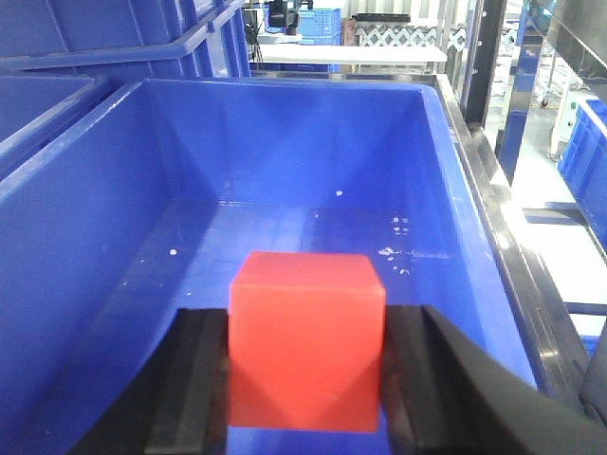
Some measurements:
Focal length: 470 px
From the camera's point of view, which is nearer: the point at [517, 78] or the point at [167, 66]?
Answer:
point at [167, 66]
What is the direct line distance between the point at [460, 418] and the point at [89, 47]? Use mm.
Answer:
597
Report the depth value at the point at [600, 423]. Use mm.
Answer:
343
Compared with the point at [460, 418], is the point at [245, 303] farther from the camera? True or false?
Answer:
true
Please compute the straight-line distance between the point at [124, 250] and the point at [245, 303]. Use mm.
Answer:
444
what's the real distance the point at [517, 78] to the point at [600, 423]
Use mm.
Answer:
654
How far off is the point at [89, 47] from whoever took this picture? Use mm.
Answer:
557
